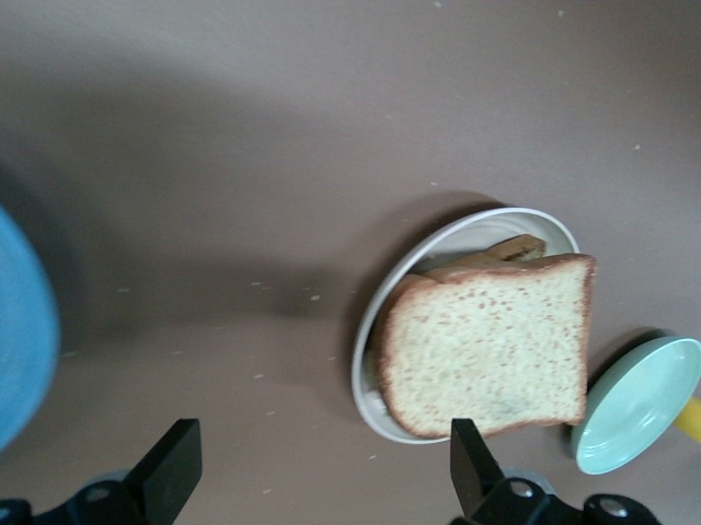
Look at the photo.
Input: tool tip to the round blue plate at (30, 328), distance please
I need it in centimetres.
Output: 13 cm
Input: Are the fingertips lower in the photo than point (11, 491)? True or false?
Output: False
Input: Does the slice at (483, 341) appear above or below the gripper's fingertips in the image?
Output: Above
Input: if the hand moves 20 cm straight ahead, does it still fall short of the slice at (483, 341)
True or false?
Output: False
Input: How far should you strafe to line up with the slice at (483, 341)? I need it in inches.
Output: Right: 4 in
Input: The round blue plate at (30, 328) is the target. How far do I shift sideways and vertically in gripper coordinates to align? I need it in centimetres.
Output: Left: 13 cm; up: 3 cm
